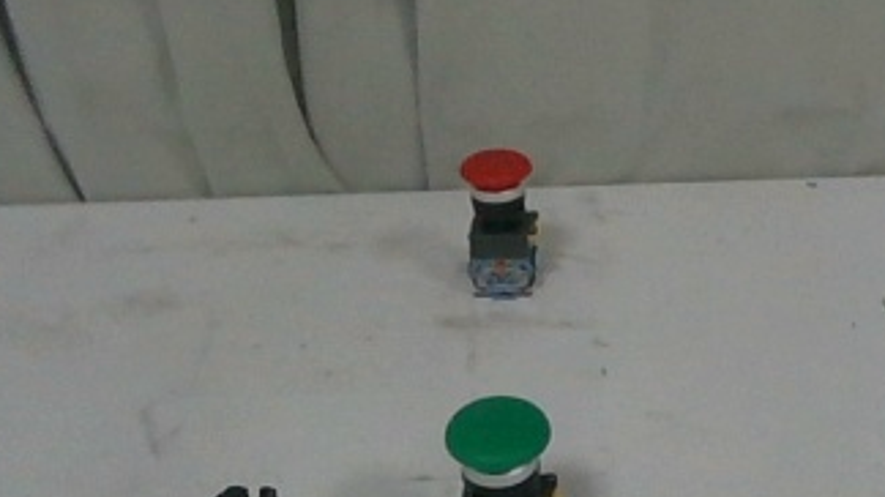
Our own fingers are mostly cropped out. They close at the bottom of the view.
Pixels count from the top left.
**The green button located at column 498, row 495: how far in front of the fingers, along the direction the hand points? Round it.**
It's 9 inches.

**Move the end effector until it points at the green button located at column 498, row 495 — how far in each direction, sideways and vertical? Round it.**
1 inch to the left and 8 inches down.

